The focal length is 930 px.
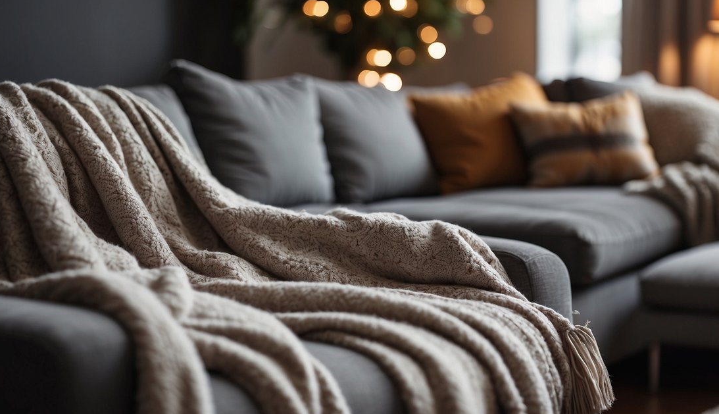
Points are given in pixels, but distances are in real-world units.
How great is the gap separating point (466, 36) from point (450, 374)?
14.0ft

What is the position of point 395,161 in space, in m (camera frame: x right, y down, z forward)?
(0.11, -0.14, 2.90)

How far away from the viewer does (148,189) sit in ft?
5.57

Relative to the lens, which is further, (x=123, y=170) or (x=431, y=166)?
(x=431, y=166)

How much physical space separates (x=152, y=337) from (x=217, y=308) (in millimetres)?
191

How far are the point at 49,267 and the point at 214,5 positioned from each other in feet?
12.0

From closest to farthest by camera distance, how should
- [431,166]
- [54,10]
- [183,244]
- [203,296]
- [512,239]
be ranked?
[203,296] < [183,244] < [512,239] < [431,166] < [54,10]

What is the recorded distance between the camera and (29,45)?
390 cm

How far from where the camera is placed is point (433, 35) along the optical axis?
481 centimetres

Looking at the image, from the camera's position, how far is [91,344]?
104 centimetres

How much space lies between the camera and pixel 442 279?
159 cm

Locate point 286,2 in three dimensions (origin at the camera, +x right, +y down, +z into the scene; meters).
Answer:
(-0.37, -1.04, 4.76)

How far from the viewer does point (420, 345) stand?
4.13 ft

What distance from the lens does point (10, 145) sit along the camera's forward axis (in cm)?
149

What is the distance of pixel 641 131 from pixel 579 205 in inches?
31.2

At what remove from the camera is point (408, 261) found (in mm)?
1592

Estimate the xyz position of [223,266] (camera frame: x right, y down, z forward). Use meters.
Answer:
(-0.23, 0.10, 1.57)

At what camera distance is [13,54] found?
3.84 metres

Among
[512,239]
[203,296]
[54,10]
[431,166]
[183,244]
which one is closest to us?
[203,296]

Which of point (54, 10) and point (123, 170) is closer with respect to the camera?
point (123, 170)

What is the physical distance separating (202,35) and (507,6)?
1.68m

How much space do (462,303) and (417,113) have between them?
5.96 feet

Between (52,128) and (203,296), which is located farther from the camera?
(52,128)
